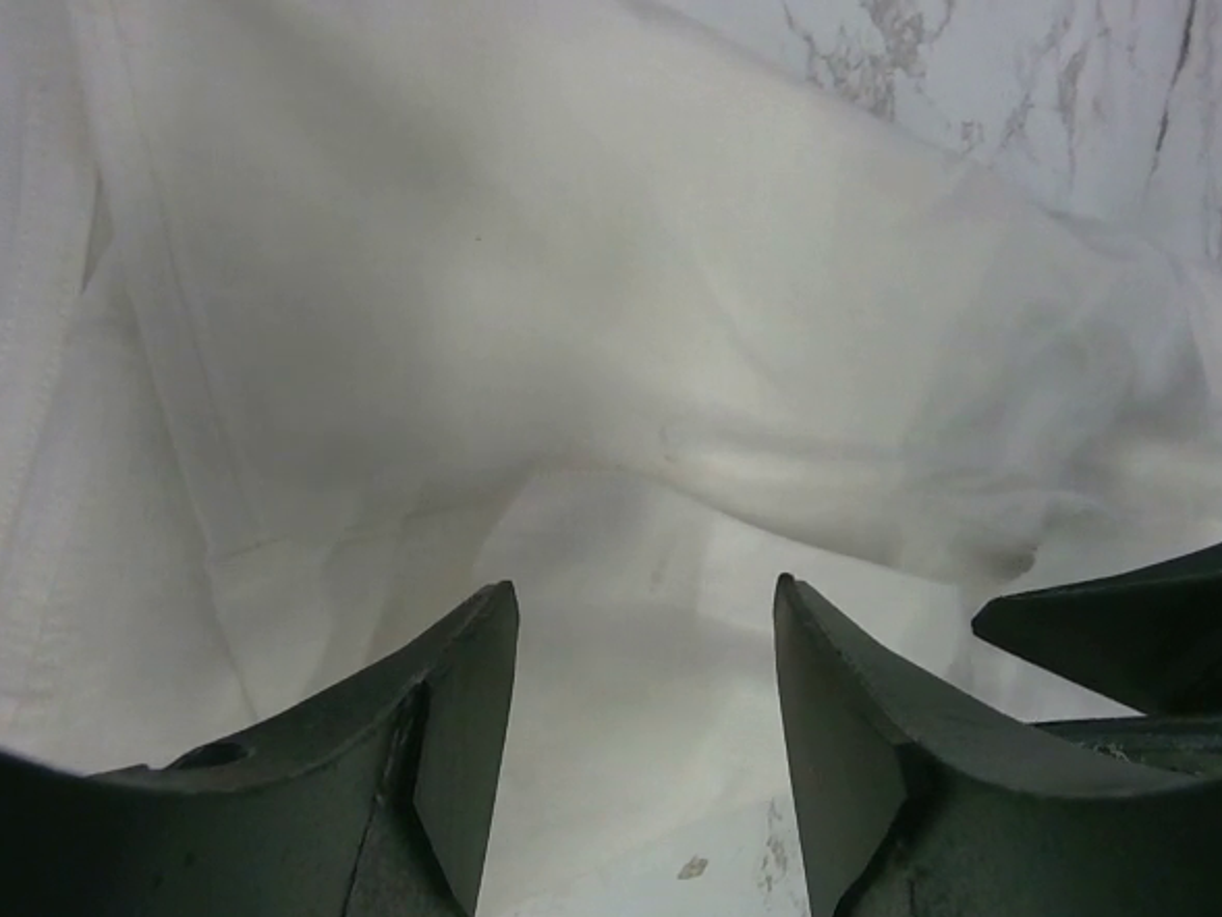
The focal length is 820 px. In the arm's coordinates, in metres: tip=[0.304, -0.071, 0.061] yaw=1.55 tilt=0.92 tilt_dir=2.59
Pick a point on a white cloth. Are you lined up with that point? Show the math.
White cloth: pixel (544, 295)
Going straight down, the gripper lands at: (536, 565)
Error right in the picture ~ 0.006 m
Error up in the picture ~ 0.061 m
Picture right, in the arm's axes = (cos(yaw), sin(yaw)) = (cos(1.55), sin(1.55)) = (0.021, 1.000)
Picture up, in the arm's axes = (-sin(yaw), cos(yaw)) = (-1.000, 0.021)
Move = error right * picture right + error up * picture up = 0.006 * (0.021, 1.000) + 0.061 * (-1.000, 0.021) = (-0.061, 0.007) m
New position = tip + move = (0.304, -0.071) + (-0.061, 0.007) = (0.243, -0.064) m
Length of the move = sqrt((-0.061)**2 + 0.007**2) = 0.061 m
Lined up (within 0.02 m)? 0.061 >= 0.02, so no
